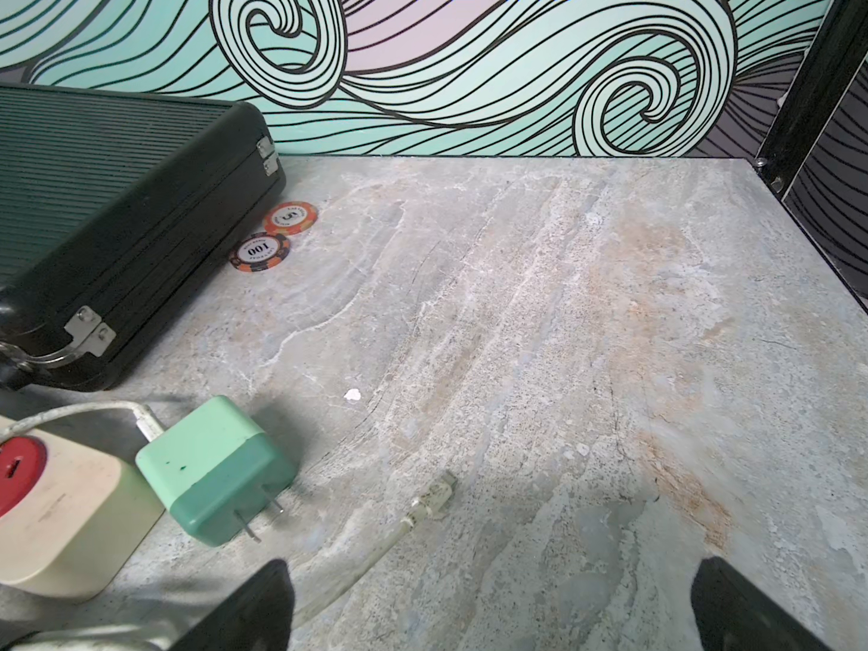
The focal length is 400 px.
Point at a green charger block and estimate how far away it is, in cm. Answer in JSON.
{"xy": [214, 468], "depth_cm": 16.7}
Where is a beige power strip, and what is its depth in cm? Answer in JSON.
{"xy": [55, 548], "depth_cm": 14.7}
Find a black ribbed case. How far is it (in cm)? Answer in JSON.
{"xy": [83, 200], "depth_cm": 21.2}
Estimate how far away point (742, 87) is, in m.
0.38
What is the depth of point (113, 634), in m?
0.15
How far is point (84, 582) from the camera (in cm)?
15.6
